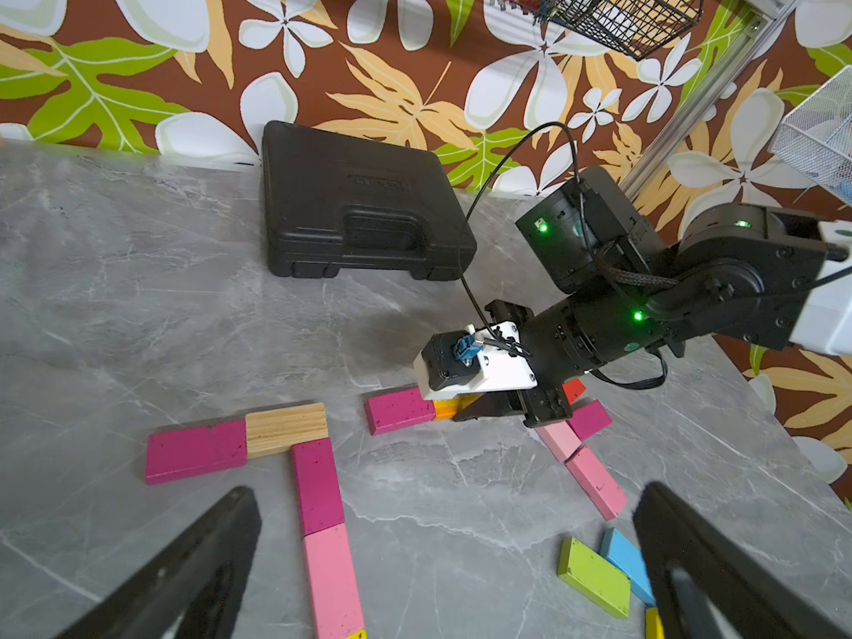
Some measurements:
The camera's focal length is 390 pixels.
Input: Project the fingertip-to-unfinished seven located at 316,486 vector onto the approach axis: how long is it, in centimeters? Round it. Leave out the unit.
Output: 13
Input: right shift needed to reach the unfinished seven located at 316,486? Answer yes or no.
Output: no
